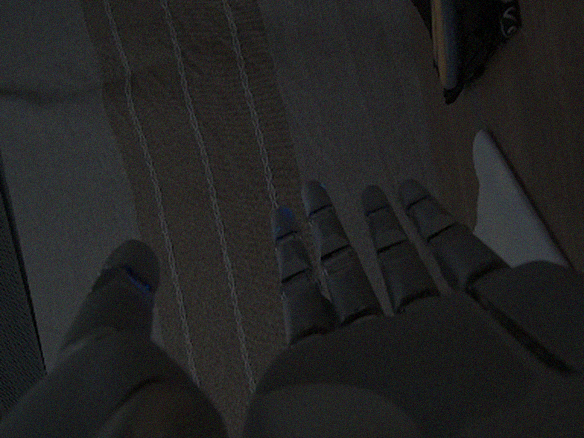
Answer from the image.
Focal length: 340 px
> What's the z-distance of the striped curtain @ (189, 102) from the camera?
60 cm
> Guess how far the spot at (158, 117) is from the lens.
61 cm
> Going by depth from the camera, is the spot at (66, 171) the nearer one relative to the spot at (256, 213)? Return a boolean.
false
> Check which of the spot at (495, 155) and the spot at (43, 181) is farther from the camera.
the spot at (43, 181)
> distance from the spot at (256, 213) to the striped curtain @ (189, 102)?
21 cm
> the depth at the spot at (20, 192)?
70 cm
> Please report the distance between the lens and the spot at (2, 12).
71 cm
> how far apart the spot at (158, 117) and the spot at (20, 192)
32 cm
